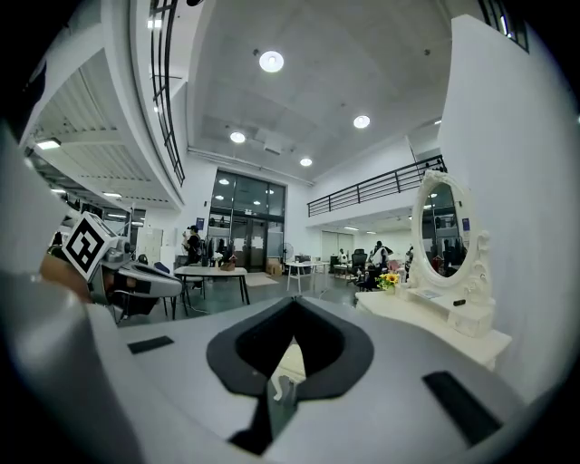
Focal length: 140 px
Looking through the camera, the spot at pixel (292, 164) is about twenty-one feet away.
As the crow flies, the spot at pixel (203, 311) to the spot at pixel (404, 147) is twenty-three feet.
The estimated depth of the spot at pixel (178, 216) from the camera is fourteen feet.
